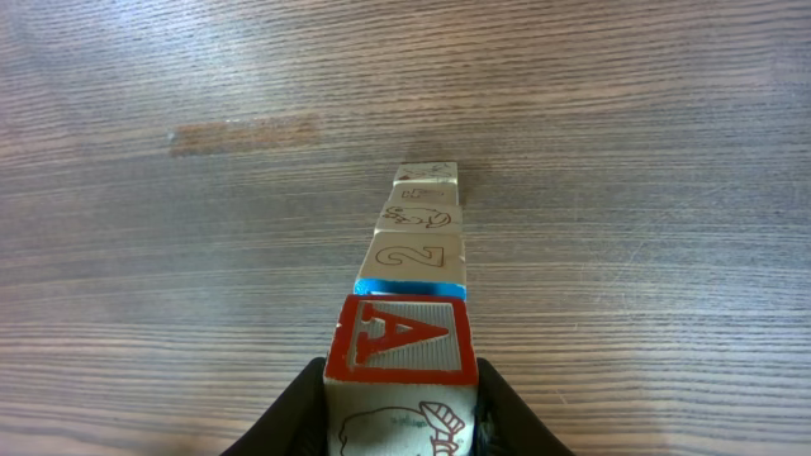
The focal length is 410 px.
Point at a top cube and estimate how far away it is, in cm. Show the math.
Position in the image: (437, 171)
Edges: (397, 173), (456, 172)
Size in pixels = sqrt((456 - 397)^2 + (173 - 172)^2) = 59 px
Physical size: about 3.0 cm
Depth = focal length * physical size / size in pixels = 410 * 3.0 / 59 = 20.8 cm
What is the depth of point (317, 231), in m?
0.246
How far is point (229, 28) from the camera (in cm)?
20.4
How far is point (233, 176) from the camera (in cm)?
23.8
